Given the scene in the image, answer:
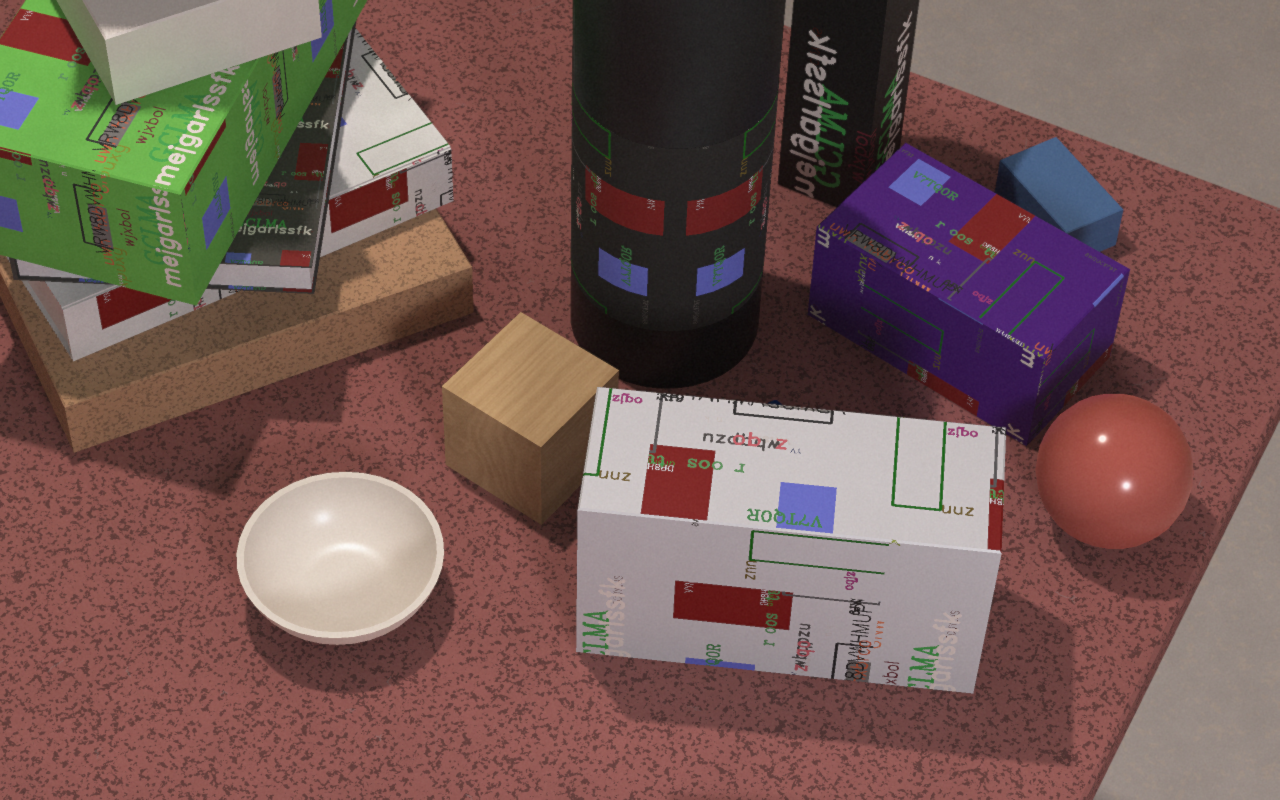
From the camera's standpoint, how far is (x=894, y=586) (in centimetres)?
114.3

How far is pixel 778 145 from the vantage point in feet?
4.592

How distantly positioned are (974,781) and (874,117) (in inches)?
12.85

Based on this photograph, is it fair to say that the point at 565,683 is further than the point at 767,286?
No

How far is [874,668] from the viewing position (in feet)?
3.899

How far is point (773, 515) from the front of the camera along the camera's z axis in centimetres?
112.7

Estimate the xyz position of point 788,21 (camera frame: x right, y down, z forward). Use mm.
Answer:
(133, -340, 2554)

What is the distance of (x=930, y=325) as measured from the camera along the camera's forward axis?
1.272 m

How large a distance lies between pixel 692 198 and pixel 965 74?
4.445ft

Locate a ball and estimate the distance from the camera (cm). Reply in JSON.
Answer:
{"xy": [1114, 471], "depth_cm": 119.7}

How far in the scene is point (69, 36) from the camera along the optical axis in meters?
1.213

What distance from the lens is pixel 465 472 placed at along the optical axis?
126.0 cm

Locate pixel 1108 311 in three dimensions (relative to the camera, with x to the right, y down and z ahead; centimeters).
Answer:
(21.0, -4.0, 127.6)

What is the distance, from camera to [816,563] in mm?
1137

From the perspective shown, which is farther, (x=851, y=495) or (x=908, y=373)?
(x=908, y=373)

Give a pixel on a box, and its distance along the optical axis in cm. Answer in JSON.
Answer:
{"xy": [788, 539], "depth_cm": 112.7}

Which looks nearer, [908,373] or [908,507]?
[908,507]

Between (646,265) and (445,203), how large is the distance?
0.433ft

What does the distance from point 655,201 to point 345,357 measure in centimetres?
18.5
